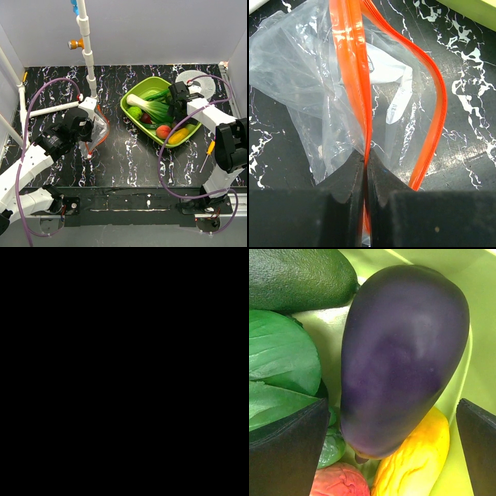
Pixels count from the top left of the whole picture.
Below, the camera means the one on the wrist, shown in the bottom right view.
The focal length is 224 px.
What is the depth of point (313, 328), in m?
0.171
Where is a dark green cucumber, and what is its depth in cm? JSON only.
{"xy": [269, 277], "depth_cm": 11.5}
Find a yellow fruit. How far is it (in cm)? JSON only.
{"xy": [416, 460], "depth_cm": 16.6}
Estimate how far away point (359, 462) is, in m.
0.195
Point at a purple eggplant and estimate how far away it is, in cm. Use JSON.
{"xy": [403, 357], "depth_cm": 10.6}
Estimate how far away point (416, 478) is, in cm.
16.8
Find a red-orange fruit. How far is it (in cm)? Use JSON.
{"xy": [338, 482], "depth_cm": 16.0}
